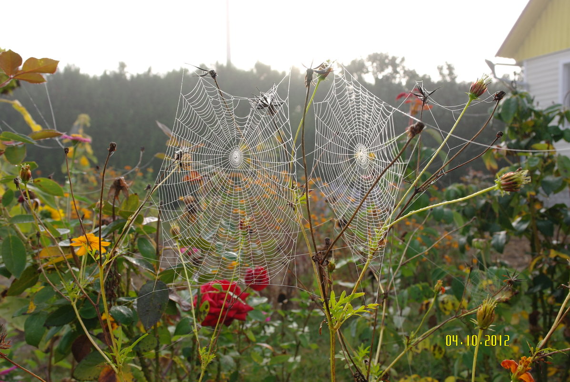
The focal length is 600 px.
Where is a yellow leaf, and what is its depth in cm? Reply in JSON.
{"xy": [40, 65], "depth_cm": 85.7}
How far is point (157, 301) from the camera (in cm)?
84.3
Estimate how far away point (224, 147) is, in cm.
122.0
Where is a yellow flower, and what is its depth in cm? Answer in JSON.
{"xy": [89, 244], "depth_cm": 72.6}
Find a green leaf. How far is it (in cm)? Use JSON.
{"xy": [152, 303], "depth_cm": 84.0}
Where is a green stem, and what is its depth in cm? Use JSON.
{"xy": [433, 157], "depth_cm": 63.6}
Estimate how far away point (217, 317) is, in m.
0.96
